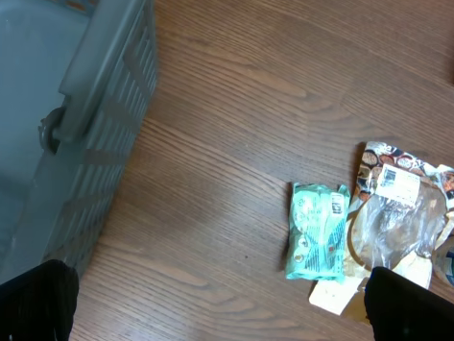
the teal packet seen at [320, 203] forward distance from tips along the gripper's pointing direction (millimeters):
261
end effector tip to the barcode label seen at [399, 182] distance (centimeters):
37
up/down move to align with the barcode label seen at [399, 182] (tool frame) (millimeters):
down by 111
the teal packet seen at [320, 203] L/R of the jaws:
right
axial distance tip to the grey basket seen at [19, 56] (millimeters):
332
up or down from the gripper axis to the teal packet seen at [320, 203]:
down
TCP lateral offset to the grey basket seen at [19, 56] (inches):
left by 10
